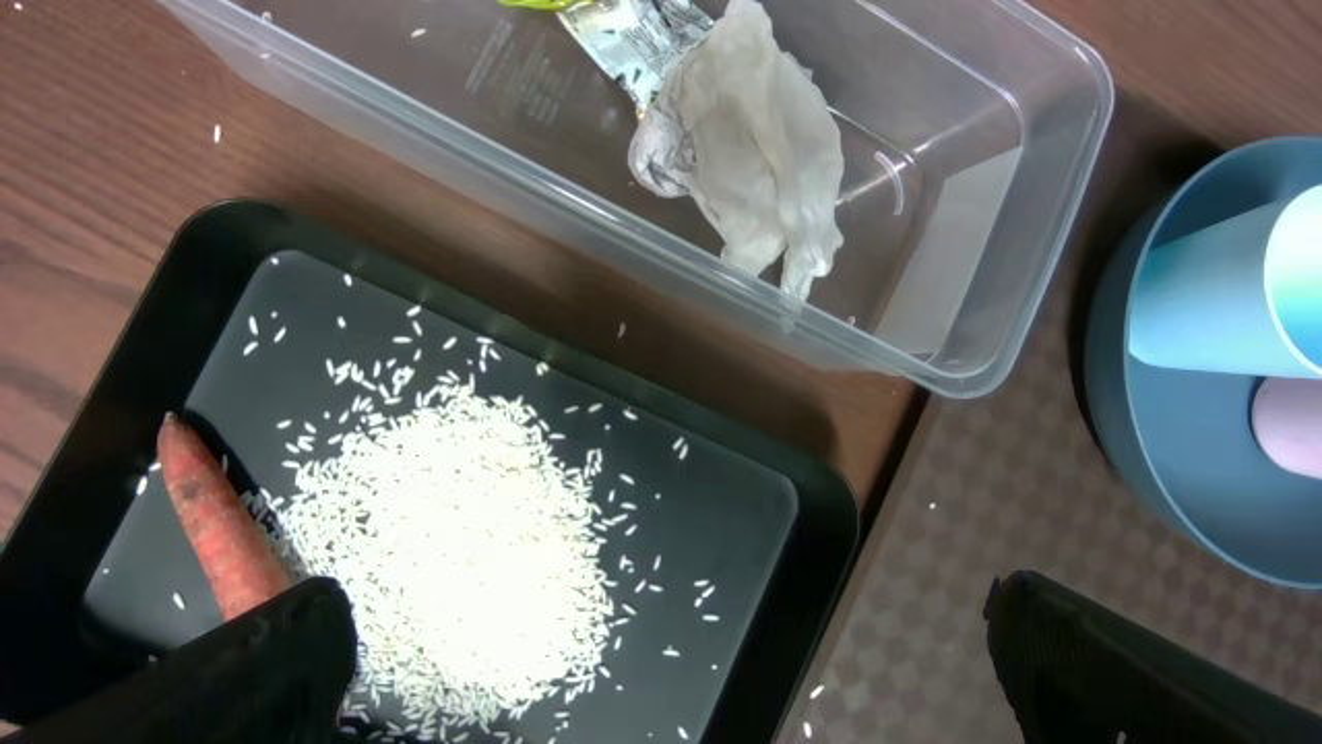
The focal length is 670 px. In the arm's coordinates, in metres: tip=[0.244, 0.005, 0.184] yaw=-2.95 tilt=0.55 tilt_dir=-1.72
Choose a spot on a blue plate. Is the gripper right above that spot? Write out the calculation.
Blue plate: at (1242, 505)
Going straight down, the gripper lands at: (572, 476)
Error right in the image ≈ 0.333 m
Error up in the image ≈ -0.018 m
Image right, in the arm's axes = (cos(yaw), sin(yaw)) = (cos(-2.95), sin(-2.95)) = (-0.982, -0.190)
Image up, in the arm's axes = (-sin(yaw), cos(yaw)) = (0.190, -0.982)
Move = error right * image right + error up * image up = 0.333 * (-0.982, -0.190) + (-0.018) * (0.190, -0.982) = (-0.330, -0.046) m
New position = tip + move = (0.244, 0.005) + (-0.330, -0.046) = (-0.086, -0.041) m
Length of the move = sqrt((-0.330)^2 + (-0.046)^2) = 0.333 m
Lined up (within 0.02 m)? 0.333 >= 0.02, so no
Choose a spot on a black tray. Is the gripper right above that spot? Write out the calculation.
Black tray: at (750, 523)
Going straight down, the gripper lands at: (572, 476)
Error right in the image ≈ 0.078 m
Error up in the image ≈ -0.021 m
Image right, in the arm's axes = (cos(yaw), sin(yaw)) = (cos(-2.95), sin(-2.95)) = (-0.982, -0.190)
Image up, in the arm's axes = (-sin(yaw), cos(yaw)) = (0.190, -0.982)
Move = error right * image right + error up * image up = 0.078 * (-0.982, -0.190) + (-0.021) * (0.190, -0.982) = (-0.081, 0.006) m
New position = tip + move = (0.244, 0.005) + (-0.081, 0.006) = (0.163, 0.011) m
Length of the move = sqrt((-0.081)^2 + 0.006^2) = 0.081 m
Lined up (within 0.02 m)? 0.081 >= 0.02, so no
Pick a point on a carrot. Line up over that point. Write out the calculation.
Carrot: at (240, 565)
Going straight down, the gripper lands at: (572, 476)
Error right in the image ≈ -0.122 m
Error up in the image ≈ -0.028 m
Image right, in the arm's axes = (cos(yaw), sin(yaw)) = (cos(-2.95), sin(-2.95)) = (-0.982, -0.190)
Image up, in the arm's axes = (-sin(yaw), cos(yaw)) = (0.190, -0.982)
Move = error right * image right + error up * image up = -0.122 * (-0.982, -0.190) + (-0.028) * (0.190, -0.982) = (0.114, 0.051) m
New position = tip + move = (0.244, 0.005) + (0.114, 0.051) = (0.358, 0.056) m
Length of the move = sqrt(0.114^2 + 0.051^2) = 0.125 m
Already lined up (within 0.02 m)? 0.125 >= 0.02, so no
